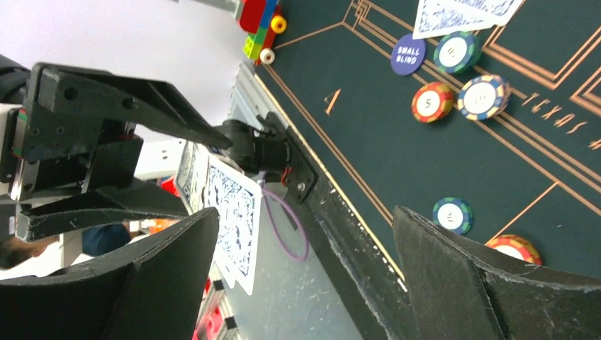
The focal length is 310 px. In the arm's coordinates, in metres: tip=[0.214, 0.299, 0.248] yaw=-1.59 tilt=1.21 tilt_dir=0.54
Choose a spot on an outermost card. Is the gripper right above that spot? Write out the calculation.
Outermost card: pixel (441, 19)
Going straight down, the gripper lands at: (505, 217)
Gap right in the image ≈ -0.044 m
Gap up in the image ≈ 0.211 m
Image right, in the arm's axes = (cos(yaw), sin(yaw)) = (cos(-1.59), sin(-1.59)) = (-0.019, -1.000)
Image up, in the arm's axes = (-sin(yaw), cos(yaw)) = (1.000, -0.019)
Move = gap right × image right + gap up × image up = -0.044 × (-0.019, -1.000) + 0.211 × (1.000, -0.019) = (0.212, 0.040) m
Target = tip + move = (0.214, 0.299) + (0.212, 0.040) = (0.426, 0.339) m
Length of the move = √(0.212² + 0.040²) = 0.216 m
Lined up (within 0.02 m)? 0.216 ≥ 0.02, so no
